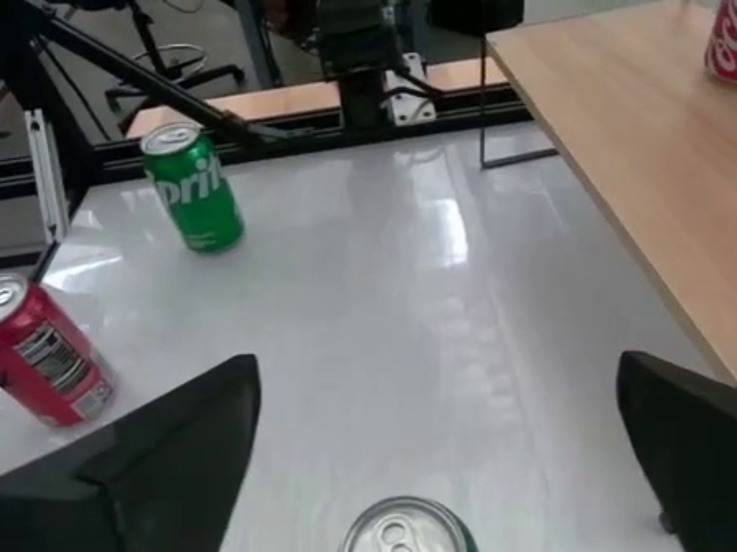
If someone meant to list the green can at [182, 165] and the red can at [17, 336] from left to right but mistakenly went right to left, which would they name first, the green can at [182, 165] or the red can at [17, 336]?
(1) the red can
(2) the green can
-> (2)
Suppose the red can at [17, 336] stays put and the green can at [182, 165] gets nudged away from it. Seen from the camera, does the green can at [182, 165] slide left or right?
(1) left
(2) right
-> (2)
